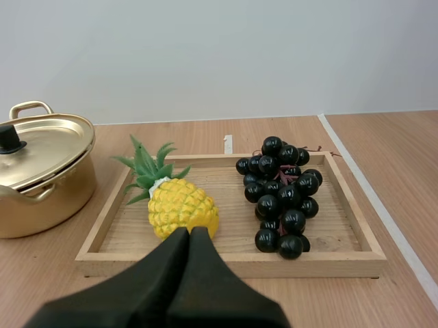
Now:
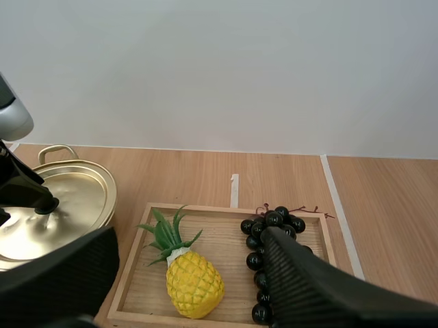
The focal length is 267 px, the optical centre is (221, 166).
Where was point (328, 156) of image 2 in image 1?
[326, 115]
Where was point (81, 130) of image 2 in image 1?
[63, 105]
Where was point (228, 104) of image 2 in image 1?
[216, 59]
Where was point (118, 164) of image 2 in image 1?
[102, 137]
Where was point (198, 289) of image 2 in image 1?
[185, 205]
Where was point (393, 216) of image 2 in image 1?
[406, 156]
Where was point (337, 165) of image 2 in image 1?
[337, 121]
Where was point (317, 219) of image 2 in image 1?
[322, 156]
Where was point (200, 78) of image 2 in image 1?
[184, 29]
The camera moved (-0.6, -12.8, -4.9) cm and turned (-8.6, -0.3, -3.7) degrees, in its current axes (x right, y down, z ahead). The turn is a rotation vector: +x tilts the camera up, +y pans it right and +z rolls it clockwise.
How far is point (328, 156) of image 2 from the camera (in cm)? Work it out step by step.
Match in image 1: (326, 115)
Lens distortion: small
With the camera's turn undone = (326, 115) rotated by (8.6, 0.3, 3.7) degrees = (336, 79)
Disparity in y = 79 - 156 = -77 px
Pixels from centre = 79 - 166 = -87 px
Depth = (focal length * move down - pixels from centre * move ahead) / disparity = (267 * (-12.8) - (-87) * (-4.9)) / (-77) = (-3417.6 - 426.3) / (-77) = -3843.9 / (-77) = 49.9 cm
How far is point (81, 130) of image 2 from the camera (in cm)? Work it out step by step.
Match in image 1: (63, 105)
Lens distortion: small
With the camera's turn undone = (63, 105) rotated by (8.6, 0.3, 3.7) degrees = (63, 51)
Disparity in y = 51 - 130 = -79 px
Pixels from centre = 51 - 166 = -115 px
Depth = (focal length * move down - pixels from centre * move ahead) / disparity = (267 * (-12.8) - (-115) * (-4.9)) / (-79) = (-3417.6 - 563.5) / (-79) = -3981.1 / (-79) = 50.4 cm
